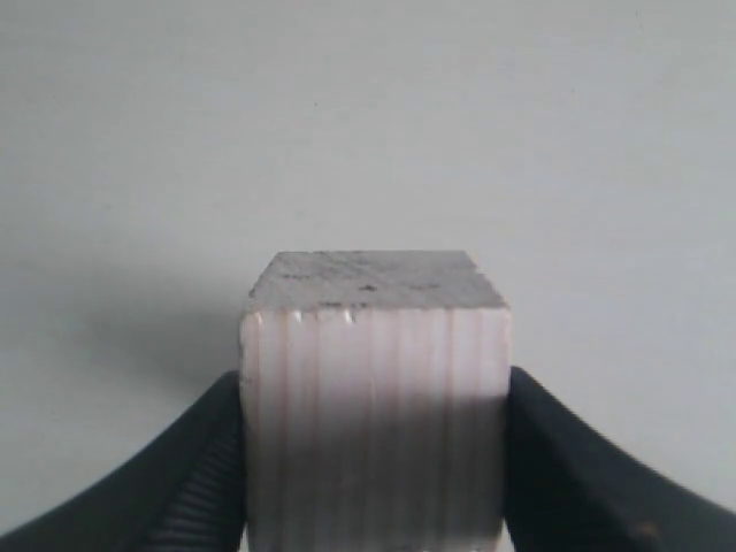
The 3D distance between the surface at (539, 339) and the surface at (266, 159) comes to 24 cm.
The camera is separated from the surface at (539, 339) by 38 cm.
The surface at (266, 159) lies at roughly 43 cm from the camera.
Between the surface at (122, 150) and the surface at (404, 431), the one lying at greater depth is the surface at (122, 150).
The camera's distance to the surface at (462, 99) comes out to 42 cm.
